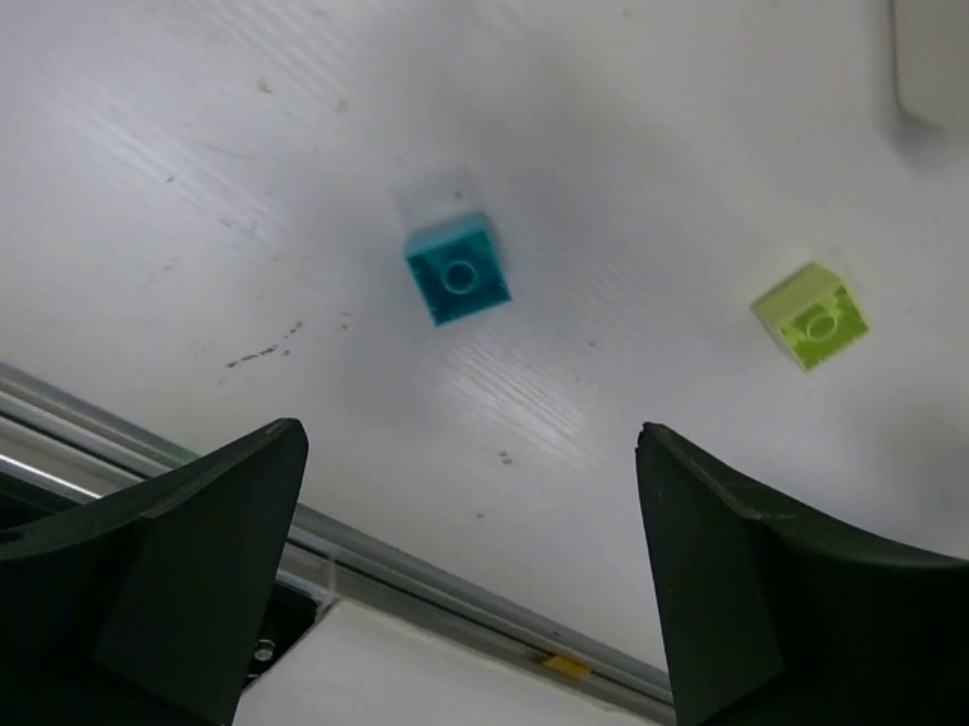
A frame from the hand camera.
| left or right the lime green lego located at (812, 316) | Right |
